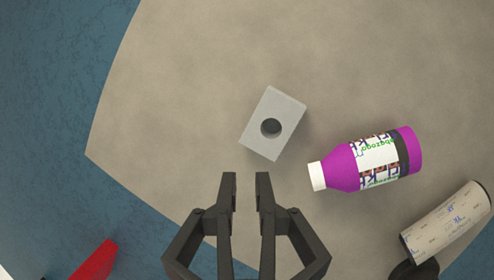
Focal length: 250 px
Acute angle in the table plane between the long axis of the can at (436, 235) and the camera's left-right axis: 39°
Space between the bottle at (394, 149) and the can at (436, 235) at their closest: 0.082 m
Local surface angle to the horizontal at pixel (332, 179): 30°
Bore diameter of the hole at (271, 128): 0.022 m
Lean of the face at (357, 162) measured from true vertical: 59°
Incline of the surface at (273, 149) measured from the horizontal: 0°
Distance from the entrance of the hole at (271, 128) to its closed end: 0.022 m
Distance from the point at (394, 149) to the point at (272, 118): 0.132 m
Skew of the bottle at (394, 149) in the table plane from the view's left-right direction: 18°
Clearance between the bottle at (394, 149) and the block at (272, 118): 0.031 m
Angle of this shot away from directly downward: 19°
